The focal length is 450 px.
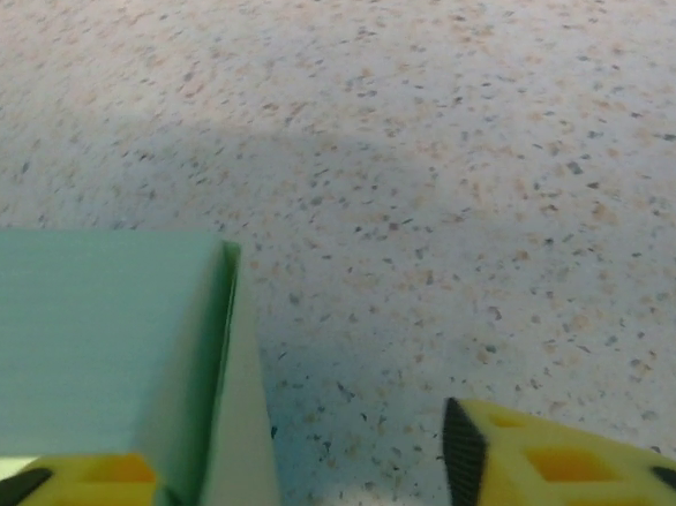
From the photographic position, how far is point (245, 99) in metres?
0.180

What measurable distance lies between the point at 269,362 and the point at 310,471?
3.6 centimetres

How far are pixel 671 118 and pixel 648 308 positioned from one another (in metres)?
0.060

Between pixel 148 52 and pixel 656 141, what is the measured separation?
0.201m

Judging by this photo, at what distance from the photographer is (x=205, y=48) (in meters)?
0.193

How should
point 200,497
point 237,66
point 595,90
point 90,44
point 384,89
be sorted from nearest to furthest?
point 200,497
point 595,90
point 384,89
point 237,66
point 90,44

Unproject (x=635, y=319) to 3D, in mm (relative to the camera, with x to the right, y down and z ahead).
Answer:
(82, 19, 123)

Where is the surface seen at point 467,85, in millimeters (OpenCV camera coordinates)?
(45, -58, 156)

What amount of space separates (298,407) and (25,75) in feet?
0.685

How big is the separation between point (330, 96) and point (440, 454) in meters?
0.128

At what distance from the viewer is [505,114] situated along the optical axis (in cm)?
14.9

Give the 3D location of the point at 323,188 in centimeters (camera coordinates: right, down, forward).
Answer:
(-0.5, -2.3, 16.0)

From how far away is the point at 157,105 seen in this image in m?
0.191

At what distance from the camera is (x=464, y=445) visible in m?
0.085

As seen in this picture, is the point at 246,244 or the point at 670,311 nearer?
the point at 670,311

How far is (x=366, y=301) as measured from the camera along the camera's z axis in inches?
5.69

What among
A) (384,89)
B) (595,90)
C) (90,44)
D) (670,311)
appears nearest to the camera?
(670,311)

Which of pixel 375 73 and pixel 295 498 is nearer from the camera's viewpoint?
pixel 295 498

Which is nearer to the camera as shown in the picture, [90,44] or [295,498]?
[295,498]

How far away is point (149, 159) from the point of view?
0.184 m

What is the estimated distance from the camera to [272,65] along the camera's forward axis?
18.1cm

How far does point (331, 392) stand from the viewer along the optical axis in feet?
0.457

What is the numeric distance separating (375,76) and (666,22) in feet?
0.313
